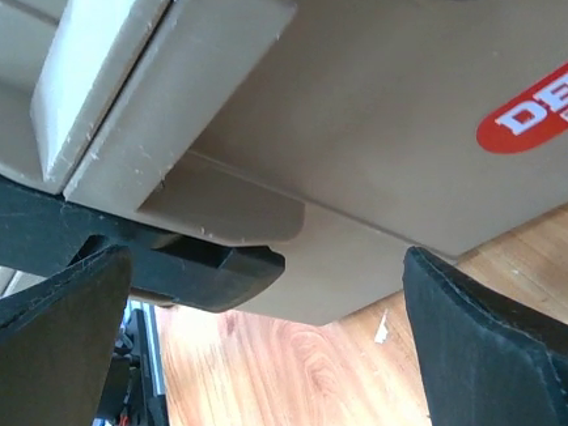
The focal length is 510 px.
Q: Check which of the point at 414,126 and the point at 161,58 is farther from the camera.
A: The point at 414,126.
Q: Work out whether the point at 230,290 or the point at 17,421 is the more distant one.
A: The point at 230,290.
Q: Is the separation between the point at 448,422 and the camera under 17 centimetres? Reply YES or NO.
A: YES.
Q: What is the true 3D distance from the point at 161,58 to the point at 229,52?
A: 1.5 centimetres.
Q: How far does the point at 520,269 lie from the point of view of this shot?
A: 20.9 centimetres.
